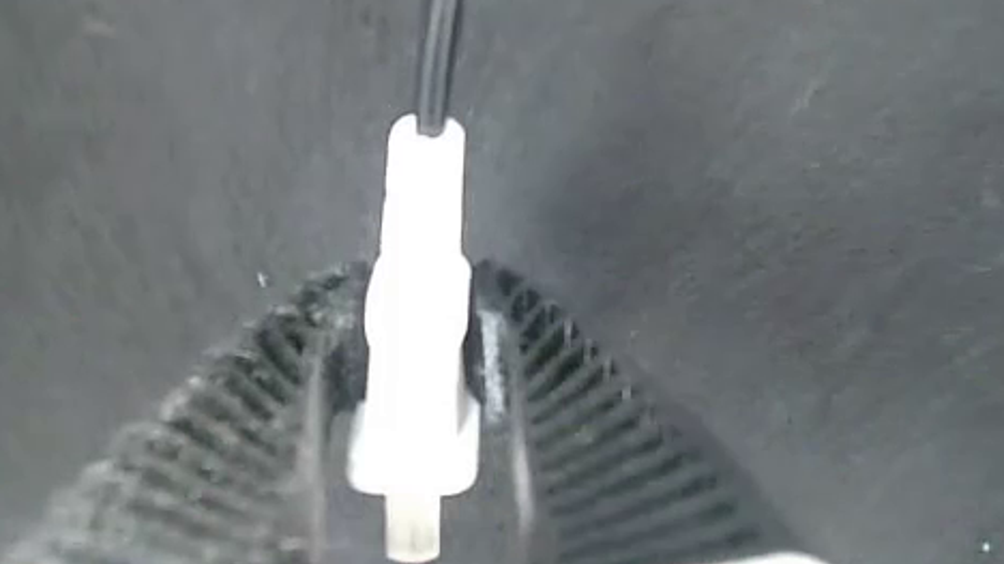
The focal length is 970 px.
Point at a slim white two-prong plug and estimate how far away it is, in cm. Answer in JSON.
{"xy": [412, 307], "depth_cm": 11.5}
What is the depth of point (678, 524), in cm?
8.5
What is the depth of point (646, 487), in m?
0.088
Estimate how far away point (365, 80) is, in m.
0.155
